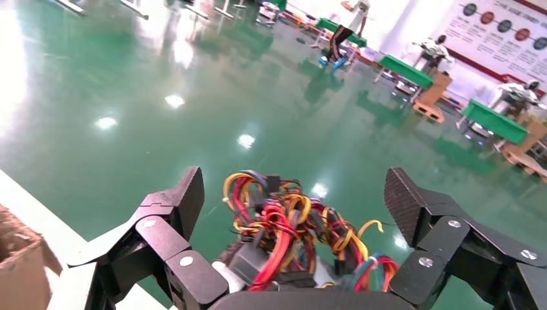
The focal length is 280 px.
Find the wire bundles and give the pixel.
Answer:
(284,226)

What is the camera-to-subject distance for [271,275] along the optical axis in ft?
0.846
